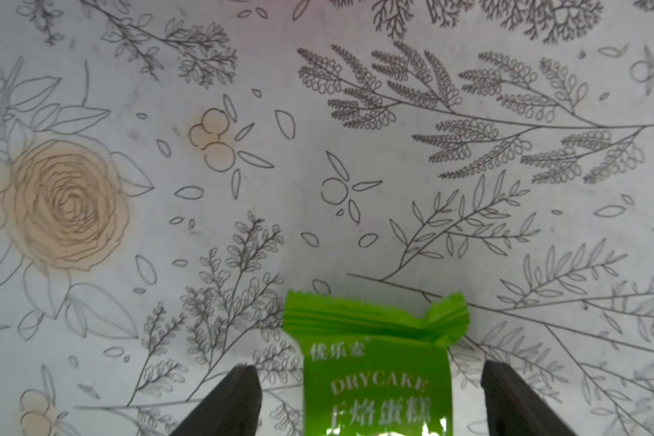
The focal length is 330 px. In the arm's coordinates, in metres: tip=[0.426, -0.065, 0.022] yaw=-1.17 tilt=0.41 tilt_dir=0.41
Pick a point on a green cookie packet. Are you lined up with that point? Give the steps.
Green cookie packet: at (376, 363)
Spot straight below the gripper: (364, 377)
Offset right in the picture ≈ 0.003 m
Offset up in the picture ≈ 0.005 m
Picture right, in the arm's axes = (cos(yaw), sin(yaw)) = (cos(-1.17), sin(-1.17)) = (0.390, -0.921)
Picture up, in the arm's axes = (-sin(yaw), cos(yaw)) = (0.921, 0.390)
Move = offset right × picture right + offset up × picture up = 0.003 × (0.390, -0.921) + 0.005 × (0.921, 0.390) = (0.006, -0.001) m
Target = tip + move = (0.426, -0.065) + (0.006, -0.001) = (0.432, -0.066) m
Distance to move = √(0.006² + (-0.001)²) = 0.006 m
Lined up (within 0.02 m)? 0.006 < 0.02, so yes
